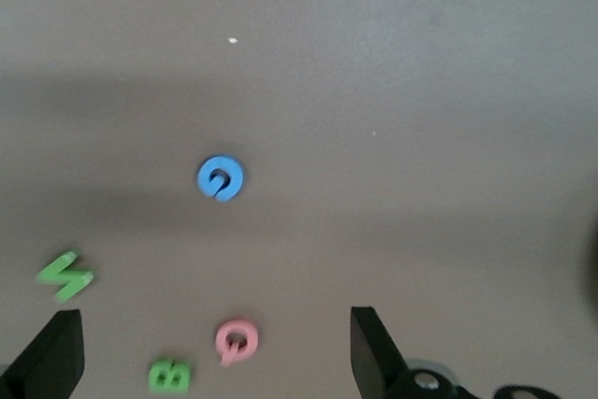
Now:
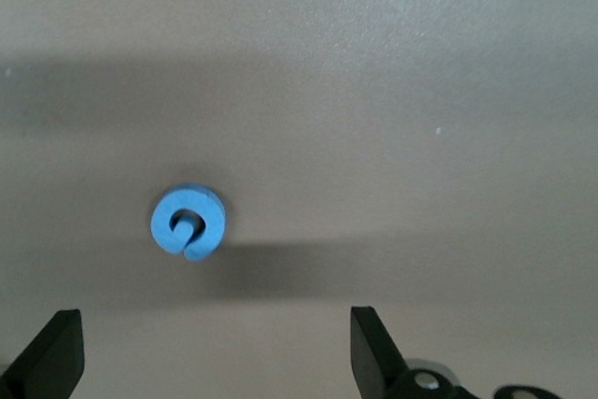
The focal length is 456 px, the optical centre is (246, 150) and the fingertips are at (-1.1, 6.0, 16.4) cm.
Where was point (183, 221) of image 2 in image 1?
[218, 176]
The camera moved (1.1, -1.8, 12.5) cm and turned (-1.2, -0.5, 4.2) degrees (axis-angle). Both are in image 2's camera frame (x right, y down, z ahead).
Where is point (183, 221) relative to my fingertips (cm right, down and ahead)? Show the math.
Match in image 1: (218, 176)
Lens distortion: small
Without the rotation = (218, 176) rotated by (1.2, 0.5, -4.2) degrees = (224, 168)
Disparity in y = 168 - 221 = -53 px
Pixels from centre = 168 - 150 = 18 px
Depth = (focal length * move down - pixels from centre * move ahead) / disparity = (456 * (-1.8) - 18 * 12.5) / (-53) = (-820.8 - 225) / (-53) = -1045.8 / (-53) = 19.7 cm
Right of the camera = (x - centre x) * depth / focal length = (183 - 246) * 19.7 / 456 = -2.7 cm
Down from the camera = (y - centre y) * depth / focal length = (221 - 150) * 19.7 / 456 = 3.1 cm
From the fingertips = (right, down, depth) - fingertips = (-2.7, 3.1, 19.7) - (-1.1, 6.0, 16.4) = (-1.6, -2.9, 3.3) cm
Between the fingers? no
